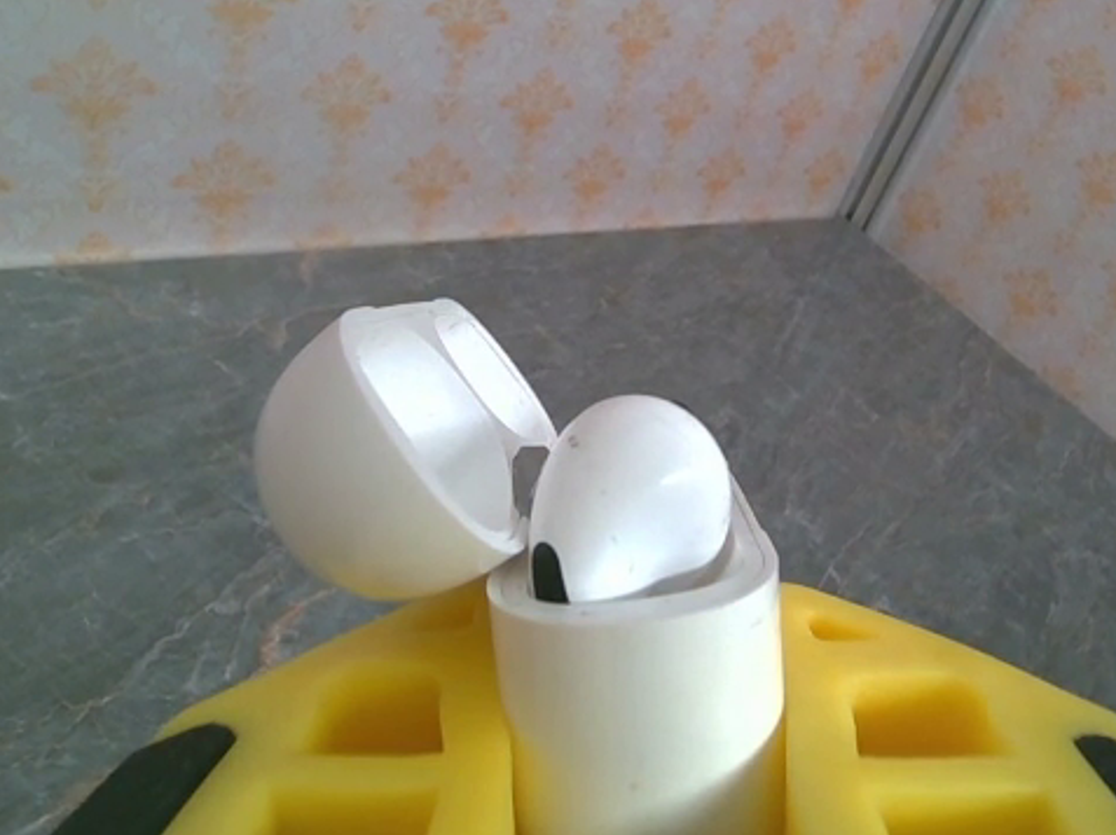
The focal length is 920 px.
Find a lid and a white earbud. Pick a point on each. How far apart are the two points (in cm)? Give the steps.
Lid: pixel (394, 429), depth ≈ 5.7 cm
White earbud: pixel (632, 504), depth ≈ 6.3 cm
Difference in the image plane ≈ 1.6 cm
Depth difference = 6.3 − 5.7 = 0.6 cm
Total distance = √(difference in the image plane² + depth difference²) = √(1.6² + 0.6²) = 1.7 cm
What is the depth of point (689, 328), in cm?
67.6
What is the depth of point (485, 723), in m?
0.062
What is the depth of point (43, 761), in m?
0.318
